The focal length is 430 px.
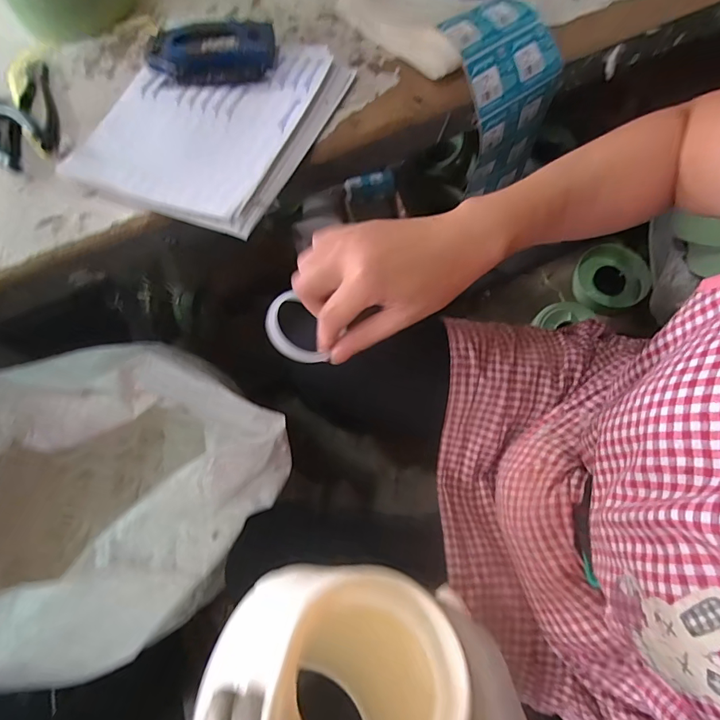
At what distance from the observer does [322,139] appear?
0.43 meters

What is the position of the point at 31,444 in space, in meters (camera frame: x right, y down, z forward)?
(-0.385, 0.099, 0.498)

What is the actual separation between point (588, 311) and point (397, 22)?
689 millimetres

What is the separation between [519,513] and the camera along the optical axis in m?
0.39

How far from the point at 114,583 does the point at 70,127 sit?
1.548ft

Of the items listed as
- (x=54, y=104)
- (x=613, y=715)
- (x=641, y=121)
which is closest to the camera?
(x=641, y=121)

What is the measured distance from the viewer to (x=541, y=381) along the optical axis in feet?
1.50

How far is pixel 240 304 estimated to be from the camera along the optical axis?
113.4 centimetres

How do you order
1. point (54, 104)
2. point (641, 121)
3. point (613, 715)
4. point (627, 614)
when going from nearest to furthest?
1. point (627, 614)
2. point (641, 121)
3. point (613, 715)
4. point (54, 104)

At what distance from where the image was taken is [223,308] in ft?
3.64

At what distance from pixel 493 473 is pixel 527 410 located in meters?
0.08

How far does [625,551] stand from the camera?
10.29 inches

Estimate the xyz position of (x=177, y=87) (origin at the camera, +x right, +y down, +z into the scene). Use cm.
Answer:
(-19.6, -29.2, 45.6)

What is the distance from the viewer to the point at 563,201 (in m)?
0.31

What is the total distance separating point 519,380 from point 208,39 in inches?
19.10

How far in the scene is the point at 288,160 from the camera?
0.42m

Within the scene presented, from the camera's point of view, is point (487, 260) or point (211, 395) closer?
point (487, 260)

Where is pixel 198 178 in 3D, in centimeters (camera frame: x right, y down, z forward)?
(-15.3, -17.2, 40.2)

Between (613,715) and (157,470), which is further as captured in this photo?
(157,470)

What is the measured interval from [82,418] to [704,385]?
1.848ft

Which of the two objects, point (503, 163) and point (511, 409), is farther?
point (503, 163)

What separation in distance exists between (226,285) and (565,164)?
941 millimetres

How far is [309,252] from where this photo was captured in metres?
0.33
